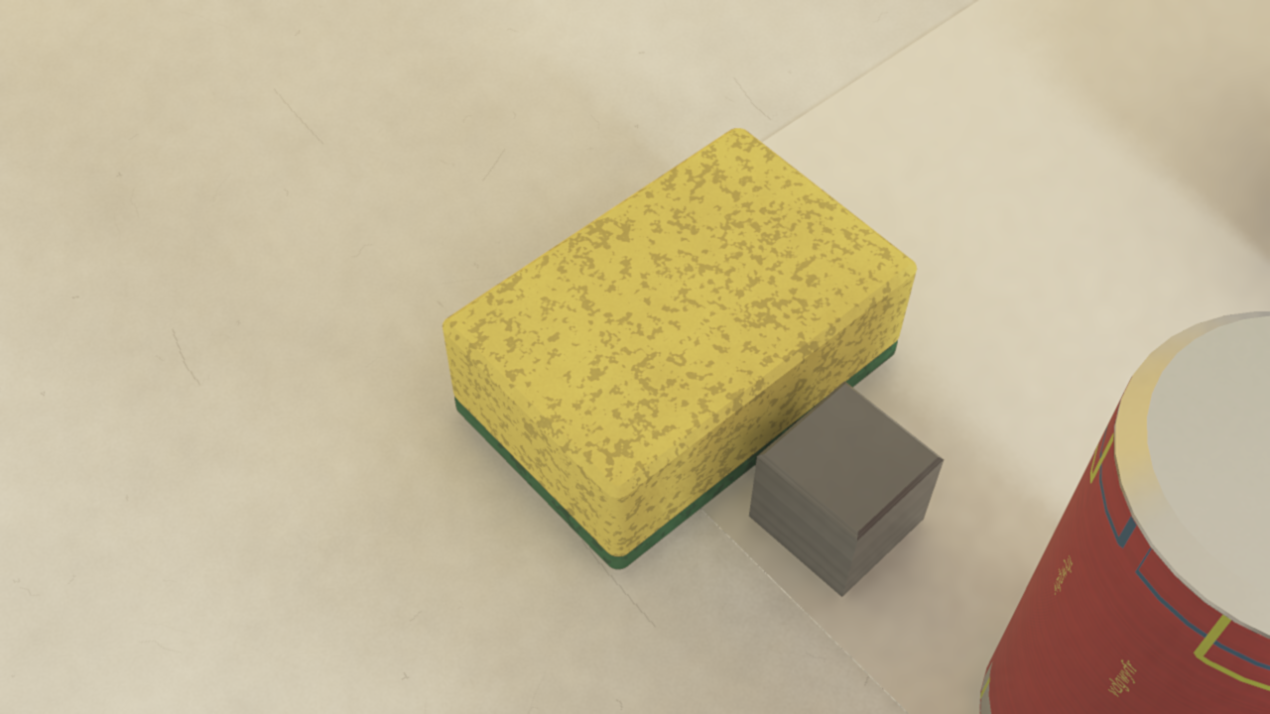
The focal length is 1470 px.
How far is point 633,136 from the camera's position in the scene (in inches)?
17.56

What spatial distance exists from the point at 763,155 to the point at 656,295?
0.055 metres

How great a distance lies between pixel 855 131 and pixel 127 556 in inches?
9.50

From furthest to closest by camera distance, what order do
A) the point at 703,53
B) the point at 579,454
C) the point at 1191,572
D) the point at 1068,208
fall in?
the point at 703,53, the point at 1068,208, the point at 579,454, the point at 1191,572

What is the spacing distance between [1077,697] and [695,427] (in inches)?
4.14

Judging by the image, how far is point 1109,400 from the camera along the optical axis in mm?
390

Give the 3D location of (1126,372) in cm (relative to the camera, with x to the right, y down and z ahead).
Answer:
(13.3, 0.4, 39.6)

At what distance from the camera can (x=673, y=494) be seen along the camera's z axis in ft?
1.149

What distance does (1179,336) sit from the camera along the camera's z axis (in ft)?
0.836

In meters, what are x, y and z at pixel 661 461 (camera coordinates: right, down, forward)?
(0.006, 0.024, 0.335)

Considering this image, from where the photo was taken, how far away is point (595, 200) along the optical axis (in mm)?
431

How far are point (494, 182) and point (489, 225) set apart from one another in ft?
0.054

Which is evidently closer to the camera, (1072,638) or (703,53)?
(1072,638)

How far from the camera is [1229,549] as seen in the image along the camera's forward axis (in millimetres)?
227

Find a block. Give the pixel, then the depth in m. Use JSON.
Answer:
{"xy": [843, 487], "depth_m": 0.338}

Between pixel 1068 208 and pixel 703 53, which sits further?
pixel 703 53

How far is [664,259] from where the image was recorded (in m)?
0.368

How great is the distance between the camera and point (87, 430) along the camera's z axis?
384mm
